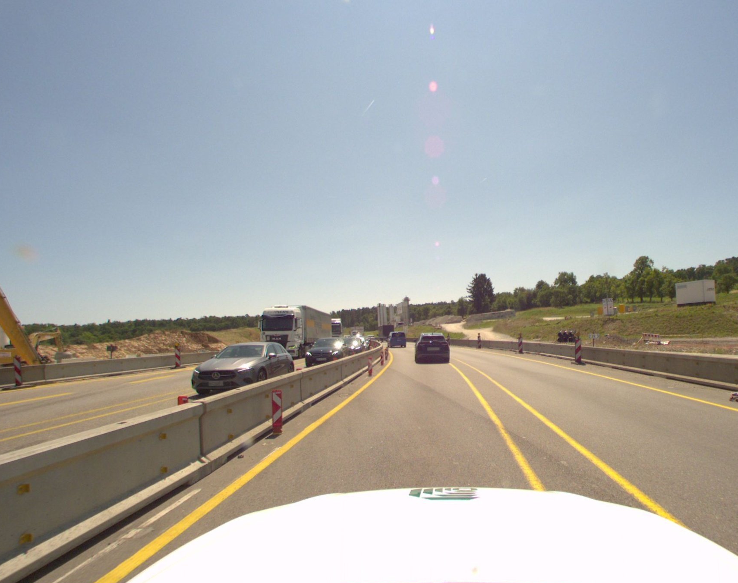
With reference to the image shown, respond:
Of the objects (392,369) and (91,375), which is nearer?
(392,369)

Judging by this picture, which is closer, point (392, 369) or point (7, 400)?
point (7, 400)

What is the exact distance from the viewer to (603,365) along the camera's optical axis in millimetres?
16560

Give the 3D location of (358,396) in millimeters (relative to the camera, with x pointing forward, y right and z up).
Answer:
(10384, -191, -2588)

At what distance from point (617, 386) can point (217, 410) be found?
9875 mm

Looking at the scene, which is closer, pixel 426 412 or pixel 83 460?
pixel 83 460

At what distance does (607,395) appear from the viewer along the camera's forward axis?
8877 mm

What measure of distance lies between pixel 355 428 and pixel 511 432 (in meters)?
2.53

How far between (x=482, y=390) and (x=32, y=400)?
13.0 m

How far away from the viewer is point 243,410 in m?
6.10

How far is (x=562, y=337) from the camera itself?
173 ft

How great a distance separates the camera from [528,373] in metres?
14.2

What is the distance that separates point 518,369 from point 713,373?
722 cm

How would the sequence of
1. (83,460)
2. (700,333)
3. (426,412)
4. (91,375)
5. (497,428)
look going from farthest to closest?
1. (700,333)
2. (91,375)
3. (426,412)
4. (497,428)
5. (83,460)

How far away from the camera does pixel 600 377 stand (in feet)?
40.4

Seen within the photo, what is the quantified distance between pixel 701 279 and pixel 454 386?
179 feet

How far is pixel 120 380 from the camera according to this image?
19796mm

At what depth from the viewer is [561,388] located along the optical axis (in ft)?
33.8

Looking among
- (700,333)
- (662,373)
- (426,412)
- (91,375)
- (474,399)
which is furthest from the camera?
(700,333)

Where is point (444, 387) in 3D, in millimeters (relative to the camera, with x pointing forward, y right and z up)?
(11499, 2193, -2677)

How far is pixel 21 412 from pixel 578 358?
19.1 m

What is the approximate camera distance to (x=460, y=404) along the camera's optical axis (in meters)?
8.55

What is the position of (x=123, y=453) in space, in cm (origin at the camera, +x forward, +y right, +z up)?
(385, -203, -137)
